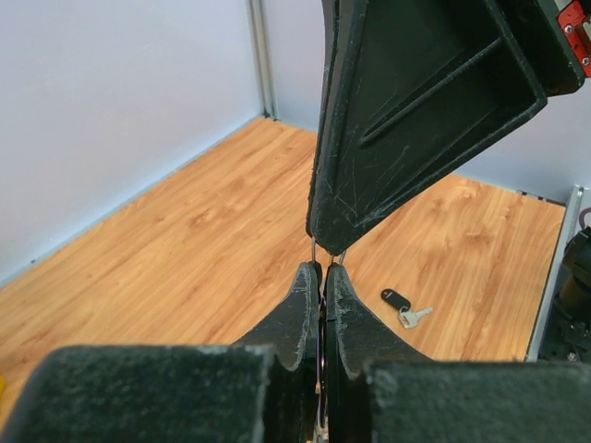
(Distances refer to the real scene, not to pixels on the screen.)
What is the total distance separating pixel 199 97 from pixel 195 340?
535 millimetres

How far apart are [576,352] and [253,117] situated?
0.836m

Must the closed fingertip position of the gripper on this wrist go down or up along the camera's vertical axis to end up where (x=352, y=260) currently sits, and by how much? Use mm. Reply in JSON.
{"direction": "down", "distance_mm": 43}

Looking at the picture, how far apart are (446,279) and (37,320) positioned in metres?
0.593

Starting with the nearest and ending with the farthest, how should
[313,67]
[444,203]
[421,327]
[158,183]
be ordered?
[421,327], [444,203], [158,183], [313,67]

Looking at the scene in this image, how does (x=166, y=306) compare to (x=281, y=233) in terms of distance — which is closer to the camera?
(x=166, y=306)

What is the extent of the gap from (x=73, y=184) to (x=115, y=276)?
0.192 m

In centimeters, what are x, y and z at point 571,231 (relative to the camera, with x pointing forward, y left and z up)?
(63.2, -46.4, -1.6)

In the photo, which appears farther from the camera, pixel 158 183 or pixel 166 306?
pixel 158 183

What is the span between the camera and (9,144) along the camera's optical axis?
2.013 feet

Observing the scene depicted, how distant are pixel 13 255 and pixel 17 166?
0.477 feet

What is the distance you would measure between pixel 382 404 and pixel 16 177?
74.3 cm

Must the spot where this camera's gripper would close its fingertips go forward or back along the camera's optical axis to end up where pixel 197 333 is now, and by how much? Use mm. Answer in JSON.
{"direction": "forward", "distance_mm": 400}

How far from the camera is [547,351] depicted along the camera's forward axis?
475mm

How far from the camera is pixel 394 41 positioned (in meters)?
0.114

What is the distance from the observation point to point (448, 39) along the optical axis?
0.115 metres

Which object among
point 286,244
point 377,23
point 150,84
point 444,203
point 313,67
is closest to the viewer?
point 377,23

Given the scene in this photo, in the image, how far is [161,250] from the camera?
0.676 metres

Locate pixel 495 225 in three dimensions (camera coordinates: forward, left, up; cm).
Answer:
(66.0, -34.4, -0.7)

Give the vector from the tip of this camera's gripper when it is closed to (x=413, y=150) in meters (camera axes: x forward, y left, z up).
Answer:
(-0.026, -0.027, 0.041)

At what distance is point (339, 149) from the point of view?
12.1cm

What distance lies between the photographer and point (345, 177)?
12.3 cm

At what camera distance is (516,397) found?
3.1cm

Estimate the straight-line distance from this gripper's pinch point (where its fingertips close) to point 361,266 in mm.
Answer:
477

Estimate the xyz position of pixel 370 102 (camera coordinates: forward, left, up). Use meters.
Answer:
(0.118, -0.023, 0.036)

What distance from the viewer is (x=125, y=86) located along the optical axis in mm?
724

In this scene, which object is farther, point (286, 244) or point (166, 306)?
point (286, 244)
